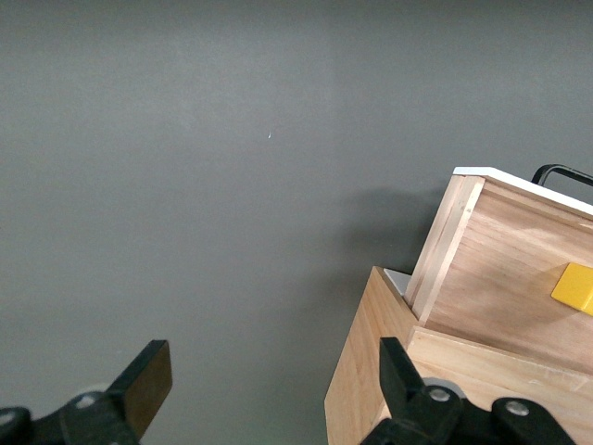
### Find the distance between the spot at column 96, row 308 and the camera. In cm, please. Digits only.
58.3

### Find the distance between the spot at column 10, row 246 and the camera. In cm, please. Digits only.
56.0

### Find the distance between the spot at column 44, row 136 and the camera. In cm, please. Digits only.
52.3

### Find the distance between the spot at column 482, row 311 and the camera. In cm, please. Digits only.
44.9

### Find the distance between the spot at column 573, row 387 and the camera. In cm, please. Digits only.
36.9

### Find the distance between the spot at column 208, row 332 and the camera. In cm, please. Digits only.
59.2

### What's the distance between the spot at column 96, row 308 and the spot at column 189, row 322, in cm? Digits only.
15.3

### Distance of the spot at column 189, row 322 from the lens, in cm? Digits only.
58.8

